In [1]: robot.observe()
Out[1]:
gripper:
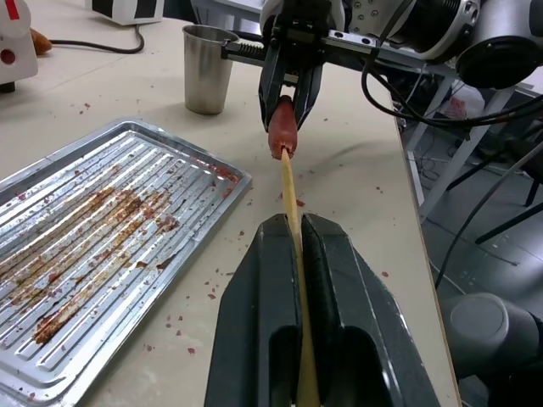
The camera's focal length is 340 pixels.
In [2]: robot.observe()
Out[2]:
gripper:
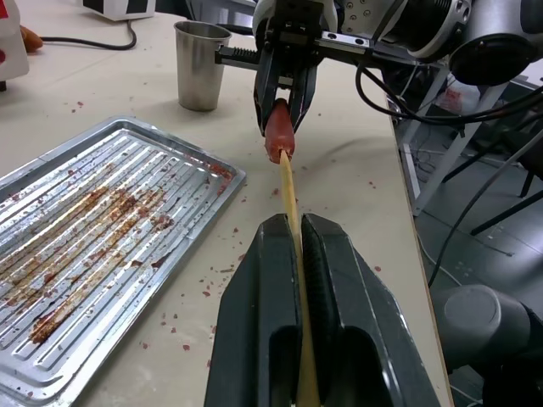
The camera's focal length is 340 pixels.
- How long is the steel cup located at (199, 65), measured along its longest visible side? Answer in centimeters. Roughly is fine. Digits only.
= 10
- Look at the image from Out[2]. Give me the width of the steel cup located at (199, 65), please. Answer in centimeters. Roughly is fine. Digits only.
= 5
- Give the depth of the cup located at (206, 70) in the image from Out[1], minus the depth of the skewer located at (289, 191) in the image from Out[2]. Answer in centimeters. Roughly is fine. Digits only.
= 22
